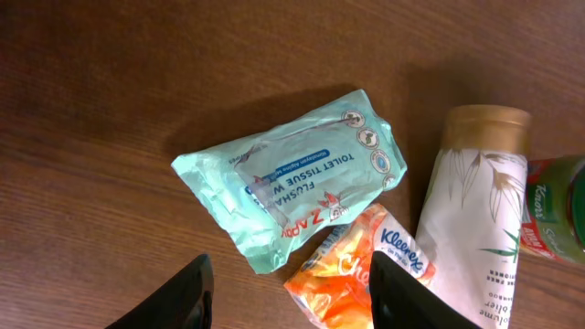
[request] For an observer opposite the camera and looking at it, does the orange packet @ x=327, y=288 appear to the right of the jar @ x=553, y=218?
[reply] yes
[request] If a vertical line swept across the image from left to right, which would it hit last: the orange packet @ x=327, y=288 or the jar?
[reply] the jar
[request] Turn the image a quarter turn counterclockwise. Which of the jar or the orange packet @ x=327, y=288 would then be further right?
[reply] the orange packet
